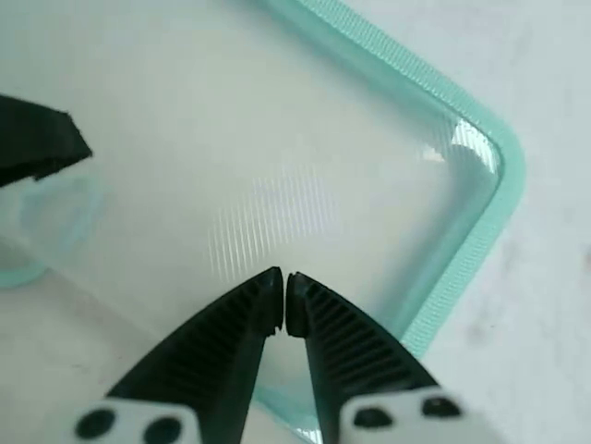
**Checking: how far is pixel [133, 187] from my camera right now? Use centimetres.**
14.9

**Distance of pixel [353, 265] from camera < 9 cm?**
No.

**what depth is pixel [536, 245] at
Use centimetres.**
15.4

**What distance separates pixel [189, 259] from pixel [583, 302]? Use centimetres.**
14.4

